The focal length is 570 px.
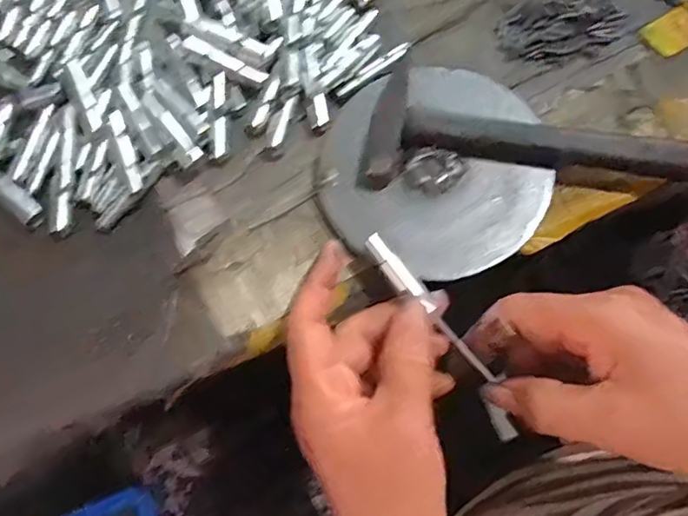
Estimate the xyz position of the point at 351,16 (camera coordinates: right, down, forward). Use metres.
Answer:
(0.004, -0.150, 0.358)

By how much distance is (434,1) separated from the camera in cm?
37.2

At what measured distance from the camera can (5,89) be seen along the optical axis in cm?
35.7

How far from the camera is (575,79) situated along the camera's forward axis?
344 mm

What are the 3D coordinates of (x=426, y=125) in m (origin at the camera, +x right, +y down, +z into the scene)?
(0.046, -0.074, 0.321)

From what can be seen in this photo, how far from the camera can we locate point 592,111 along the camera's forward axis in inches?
13.21

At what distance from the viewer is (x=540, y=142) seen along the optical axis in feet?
1.042

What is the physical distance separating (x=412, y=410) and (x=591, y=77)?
0.747ft

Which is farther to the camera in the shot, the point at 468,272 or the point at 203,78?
the point at 203,78

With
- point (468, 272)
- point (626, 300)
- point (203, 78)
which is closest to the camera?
point (626, 300)

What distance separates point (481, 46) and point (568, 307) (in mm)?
178

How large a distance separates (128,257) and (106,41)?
14.1 centimetres

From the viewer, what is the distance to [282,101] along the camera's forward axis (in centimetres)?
33.8

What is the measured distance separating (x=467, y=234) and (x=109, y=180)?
0.693 ft

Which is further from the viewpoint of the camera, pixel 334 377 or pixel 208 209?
pixel 208 209

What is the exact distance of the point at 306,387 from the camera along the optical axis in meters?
0.269

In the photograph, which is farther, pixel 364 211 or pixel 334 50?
pixel 334 50

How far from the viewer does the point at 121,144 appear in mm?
327

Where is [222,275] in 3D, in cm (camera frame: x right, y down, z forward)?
(-6.8, 1.0, 32.1)

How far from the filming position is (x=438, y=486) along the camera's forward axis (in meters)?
0.252

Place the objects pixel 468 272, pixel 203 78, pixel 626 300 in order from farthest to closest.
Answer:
pixel 203 78, pixel 468 272, pixel 626 300

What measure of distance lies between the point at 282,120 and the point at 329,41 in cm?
6.1

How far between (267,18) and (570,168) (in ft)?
0.647
